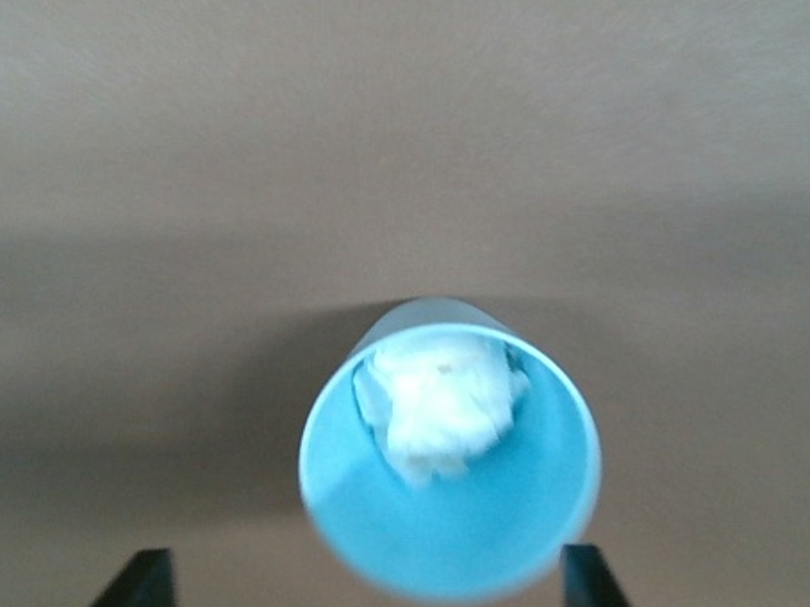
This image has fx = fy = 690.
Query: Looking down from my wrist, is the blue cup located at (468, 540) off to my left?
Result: No
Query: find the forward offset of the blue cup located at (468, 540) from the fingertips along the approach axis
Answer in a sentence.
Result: The approach-axis offset between the TCP and the blue cup located at (468, 540) is 0.039 m.
